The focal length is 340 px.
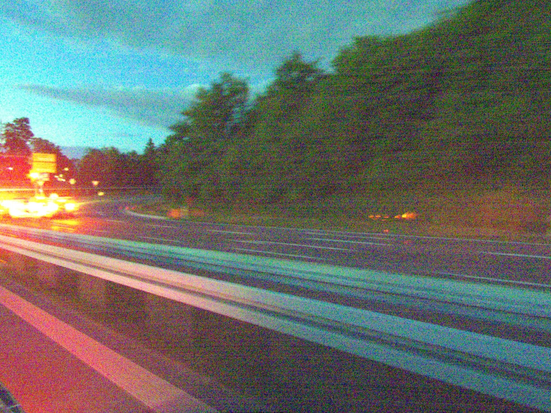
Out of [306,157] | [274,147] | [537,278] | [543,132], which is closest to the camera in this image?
[537,278]

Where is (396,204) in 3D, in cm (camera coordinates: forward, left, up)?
(1989, -682, 9)

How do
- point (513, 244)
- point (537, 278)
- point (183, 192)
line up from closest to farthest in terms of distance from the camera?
point (537, 278) → point (513, 244) → point (183, 192)

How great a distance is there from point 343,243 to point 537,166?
12.2m

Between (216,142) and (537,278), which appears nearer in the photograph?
(537,278)

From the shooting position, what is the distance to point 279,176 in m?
25.0

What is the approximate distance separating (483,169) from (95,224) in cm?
2264

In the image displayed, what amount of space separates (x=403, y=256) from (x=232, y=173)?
2021 centimetres

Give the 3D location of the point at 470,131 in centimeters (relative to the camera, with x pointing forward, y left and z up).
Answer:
(1905, -1044, 392)

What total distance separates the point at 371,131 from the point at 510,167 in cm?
783

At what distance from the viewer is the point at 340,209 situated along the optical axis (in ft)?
71.2

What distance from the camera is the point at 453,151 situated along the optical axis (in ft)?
60.6

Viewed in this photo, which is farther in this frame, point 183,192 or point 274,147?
point 183,192

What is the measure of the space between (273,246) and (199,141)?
2781 cm

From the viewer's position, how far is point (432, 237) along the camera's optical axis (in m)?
13.7

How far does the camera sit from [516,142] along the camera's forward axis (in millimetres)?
17594

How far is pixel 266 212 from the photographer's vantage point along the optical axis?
2583 centimetres

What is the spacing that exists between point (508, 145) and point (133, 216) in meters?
27.2

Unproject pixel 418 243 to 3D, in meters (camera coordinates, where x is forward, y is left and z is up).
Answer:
(11.71, -4.73, -1.18)

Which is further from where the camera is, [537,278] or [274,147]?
[274,147]

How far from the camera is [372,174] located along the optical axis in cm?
2167

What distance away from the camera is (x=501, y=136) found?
61.0 ft

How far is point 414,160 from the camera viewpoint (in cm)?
2094
